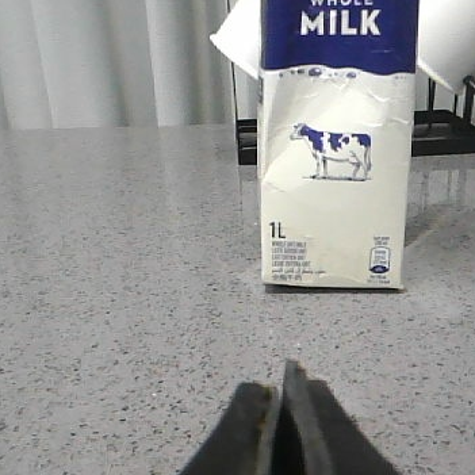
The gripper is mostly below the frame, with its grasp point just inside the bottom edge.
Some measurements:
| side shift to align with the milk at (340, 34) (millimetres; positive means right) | 31 |
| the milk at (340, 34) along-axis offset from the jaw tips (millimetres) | 217 |
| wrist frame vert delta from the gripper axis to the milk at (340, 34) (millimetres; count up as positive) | 68 |
